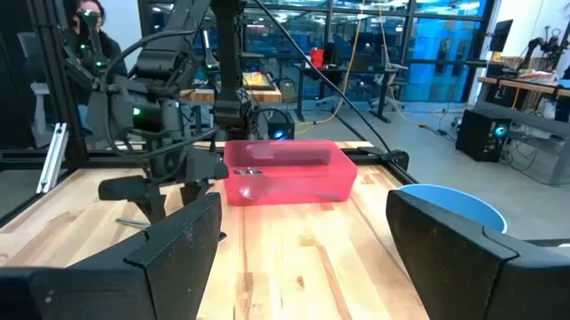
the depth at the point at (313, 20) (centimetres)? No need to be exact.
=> 413 centimetres, roughly.
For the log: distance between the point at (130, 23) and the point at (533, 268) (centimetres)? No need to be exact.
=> ~346 centimetres
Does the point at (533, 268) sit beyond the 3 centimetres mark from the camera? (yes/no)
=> yes
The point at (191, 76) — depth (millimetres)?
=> Maybe 408 millimetres.
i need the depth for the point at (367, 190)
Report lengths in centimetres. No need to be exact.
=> It's roughly 61 centimetres from the lens.
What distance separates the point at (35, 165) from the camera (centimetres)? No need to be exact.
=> Estimated at 64 centimetres.
